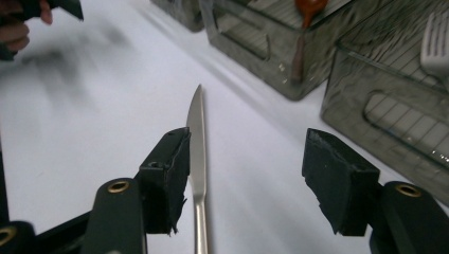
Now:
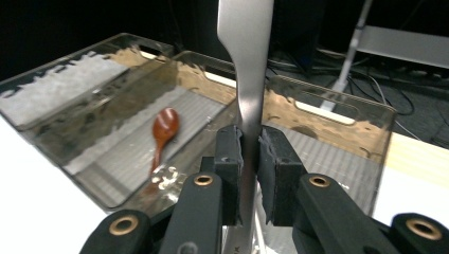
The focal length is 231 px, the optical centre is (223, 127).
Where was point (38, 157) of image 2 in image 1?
[173, 23]
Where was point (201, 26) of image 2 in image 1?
out of view
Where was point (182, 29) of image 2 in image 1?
out of view
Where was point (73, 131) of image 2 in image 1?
out of view
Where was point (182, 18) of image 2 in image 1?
out of view
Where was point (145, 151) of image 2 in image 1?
hidden
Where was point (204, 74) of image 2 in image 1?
out of view
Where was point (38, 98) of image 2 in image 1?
out of view
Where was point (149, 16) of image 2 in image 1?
out of view
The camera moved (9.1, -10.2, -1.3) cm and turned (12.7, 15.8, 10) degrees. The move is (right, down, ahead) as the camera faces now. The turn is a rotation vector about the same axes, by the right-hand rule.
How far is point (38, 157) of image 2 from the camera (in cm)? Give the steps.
Same point in image 1: (173, 23)
Lens distortion: small
With the camera's turn undone = (173, 23) rotated by (-12.7, -15.8, -10) degrees = (92, 88)
Parallax in y = 88 - 157 = -69 px
Pixels from centre = 88 - 127 = -39 px
Depth = (focal length · move down - pixels from centre · move ahead) / parallax = (231 · (-10.2) - (-39) · (-1.3)) / (-69) = (-2356.2 - 50.7) / (-69) = -2406.9 / (-69) = 34.9 cm
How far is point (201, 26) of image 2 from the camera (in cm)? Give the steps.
Same point in image 1: out of view, so can't triangulate
Depth ≈ 141.1 cm
